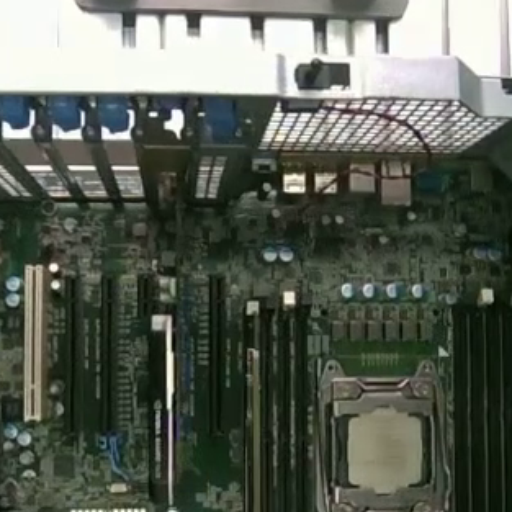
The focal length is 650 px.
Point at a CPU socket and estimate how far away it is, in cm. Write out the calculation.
Pixel: (380, 457)
Edges: (316, 447), (443, 442)
Apparent span = sqrt((443 - 316)^2 + (447 - 442)^2) = 127 px
True span ≈ 7.5 cm
Distance = focal length * true span / apparent span = 650 * 7.5 / 127 = 38.4 cm
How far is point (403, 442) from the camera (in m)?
0.371
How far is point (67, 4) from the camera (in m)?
0.396
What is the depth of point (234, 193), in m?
0.365
